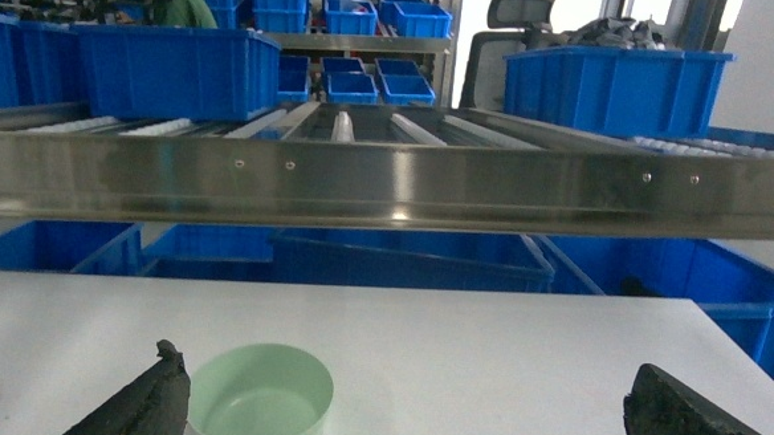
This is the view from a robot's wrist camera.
Looking through the wrist camera, do I go up or down to face the green bowl seen at <260, 409> head-on? Down
Along the viewing direction, how far away is the green bowl seen at <260, 409>? 46.0 cm
To center the gripper on the green bowl seen at <260, 409>, go left or right? Left
